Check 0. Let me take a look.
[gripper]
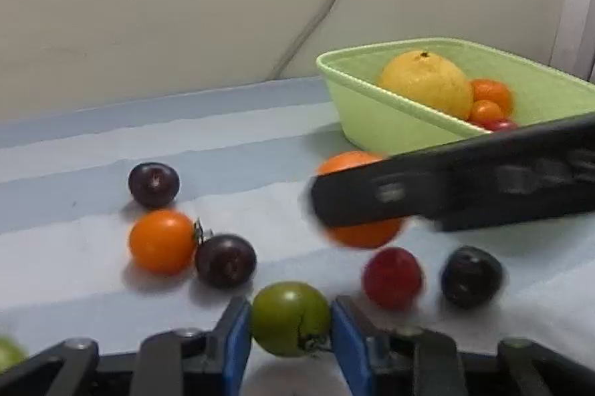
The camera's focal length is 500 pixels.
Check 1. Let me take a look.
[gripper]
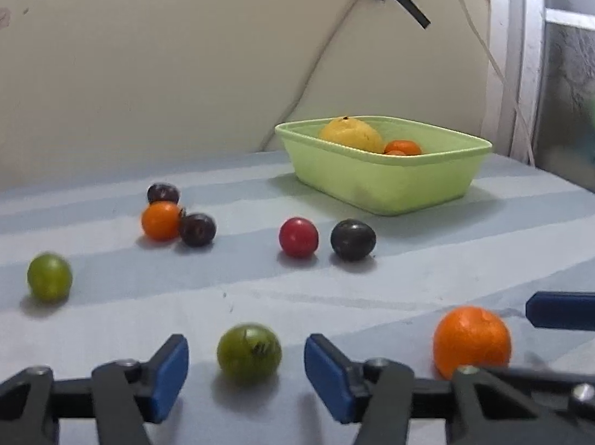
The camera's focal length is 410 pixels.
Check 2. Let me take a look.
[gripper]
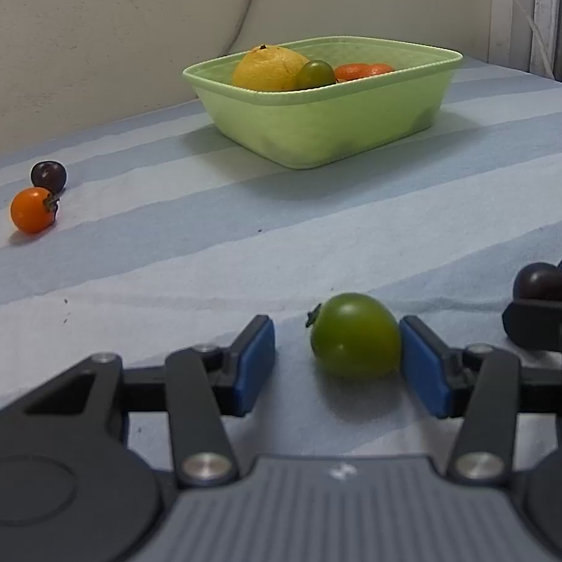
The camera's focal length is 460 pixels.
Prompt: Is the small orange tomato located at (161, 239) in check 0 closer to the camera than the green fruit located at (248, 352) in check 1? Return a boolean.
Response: False

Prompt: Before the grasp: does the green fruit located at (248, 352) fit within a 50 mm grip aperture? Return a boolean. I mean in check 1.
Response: True

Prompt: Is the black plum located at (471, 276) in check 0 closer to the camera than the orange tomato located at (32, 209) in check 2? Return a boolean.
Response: True

